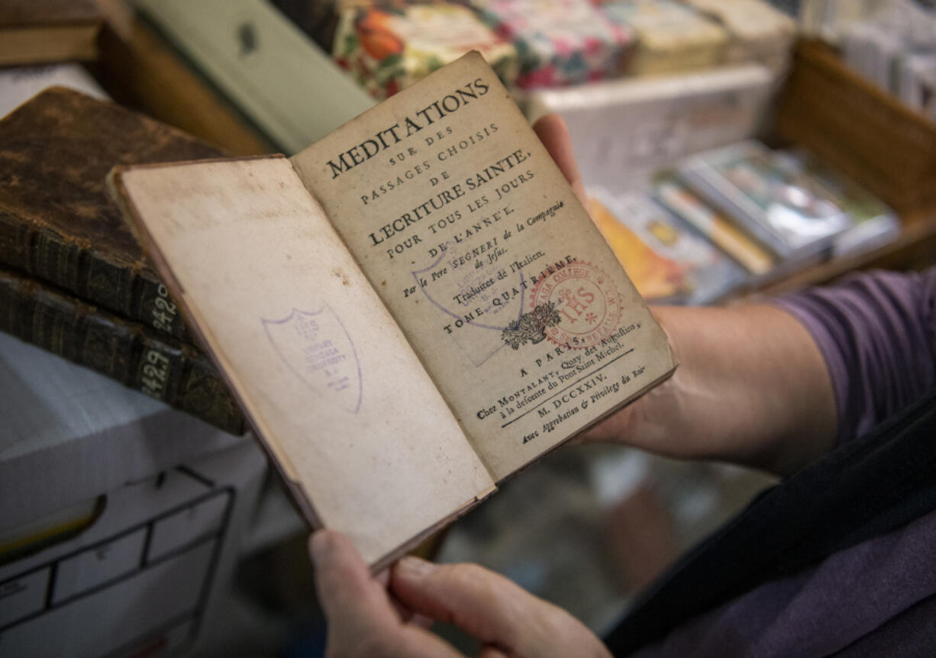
the yellowed page located at (x=487, y=263), width
Use centimetres. Roughly is fine. -> 9 cm
Not the pixel distance, the real one: how far is the yellowed page located at (x=487, y=263) from the red circular library stamp located at (x=579, y=304)? Use centimetres. Roughly is fine. -> 4 cm
Quick check: width of the red circular library stamp located at (x=579, y=304)? Use centimetres. Roughly is fine. -> 4 cm
What's the overall length of the purple shield-shaped ink stamp located at (x=319, y=355)? Use centimetres. Roughly is fine. -> 4 cm
What is the maximum extent of the yellowed page located at (x=487, y=263)? Use centimetres. Roughly is fine. -> 16 cm
